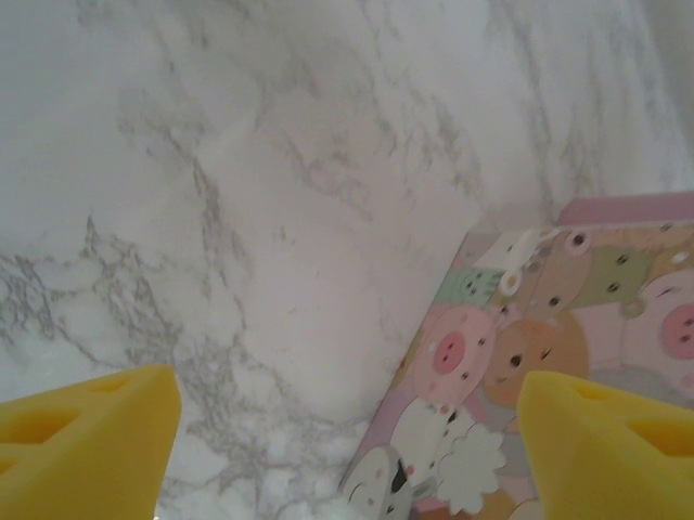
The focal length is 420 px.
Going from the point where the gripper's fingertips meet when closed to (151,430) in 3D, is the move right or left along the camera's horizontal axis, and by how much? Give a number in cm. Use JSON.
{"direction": "left", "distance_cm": 4.0}

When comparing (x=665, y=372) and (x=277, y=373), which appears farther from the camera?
(x=277, y=373)

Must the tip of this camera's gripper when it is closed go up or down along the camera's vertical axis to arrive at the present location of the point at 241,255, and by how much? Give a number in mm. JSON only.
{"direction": "up", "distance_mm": 32}

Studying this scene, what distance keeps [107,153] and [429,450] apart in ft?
0.744

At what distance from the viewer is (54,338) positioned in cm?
18.8

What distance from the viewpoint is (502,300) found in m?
0.263

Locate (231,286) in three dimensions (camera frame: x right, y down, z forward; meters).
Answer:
(-0.062, 0.015, 0.231)

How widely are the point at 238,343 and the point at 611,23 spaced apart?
483mm

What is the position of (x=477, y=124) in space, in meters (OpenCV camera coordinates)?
(0.104, -0.106, 0.329)

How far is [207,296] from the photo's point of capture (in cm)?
22.4

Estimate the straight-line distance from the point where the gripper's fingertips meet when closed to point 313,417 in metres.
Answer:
0.181

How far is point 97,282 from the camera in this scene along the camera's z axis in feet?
0.643

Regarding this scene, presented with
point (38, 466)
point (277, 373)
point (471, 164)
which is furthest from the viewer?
point (471, 164)

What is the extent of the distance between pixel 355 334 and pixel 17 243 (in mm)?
184

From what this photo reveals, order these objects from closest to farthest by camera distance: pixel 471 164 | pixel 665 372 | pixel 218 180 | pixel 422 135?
pixel 665 372 → pixel 218 180 → pixel 422 135 → pixel 471 164

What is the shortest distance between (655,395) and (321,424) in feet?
0.579

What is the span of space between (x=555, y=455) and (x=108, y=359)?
19.4 cm

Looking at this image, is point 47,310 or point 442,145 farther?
point 442,145

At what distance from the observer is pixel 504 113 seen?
1.137 ft

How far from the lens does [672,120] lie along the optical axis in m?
0.518

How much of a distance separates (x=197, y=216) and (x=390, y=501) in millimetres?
190

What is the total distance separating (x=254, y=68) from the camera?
0.761 ft

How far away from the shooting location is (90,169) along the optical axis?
193mm

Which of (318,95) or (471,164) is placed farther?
(471,164)

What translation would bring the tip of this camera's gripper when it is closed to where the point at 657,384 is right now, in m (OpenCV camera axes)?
(0.129, 0.022, 0.078)

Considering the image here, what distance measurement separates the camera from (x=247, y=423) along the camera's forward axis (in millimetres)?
238

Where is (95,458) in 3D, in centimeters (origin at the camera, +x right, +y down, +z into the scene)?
(-3.9, 3.2, 6.6)
